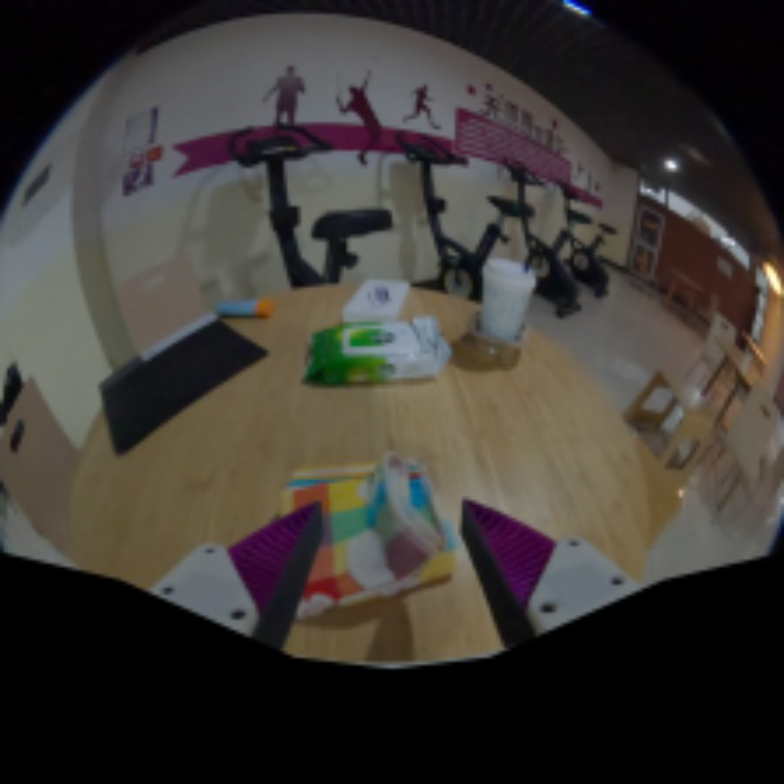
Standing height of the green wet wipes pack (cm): 4.6
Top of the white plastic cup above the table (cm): 15.1
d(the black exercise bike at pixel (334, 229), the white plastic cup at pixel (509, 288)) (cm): 72.1
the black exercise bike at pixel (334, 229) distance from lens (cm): 91.5
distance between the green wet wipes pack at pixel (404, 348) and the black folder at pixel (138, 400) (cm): 45.7
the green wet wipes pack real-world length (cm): 21.7
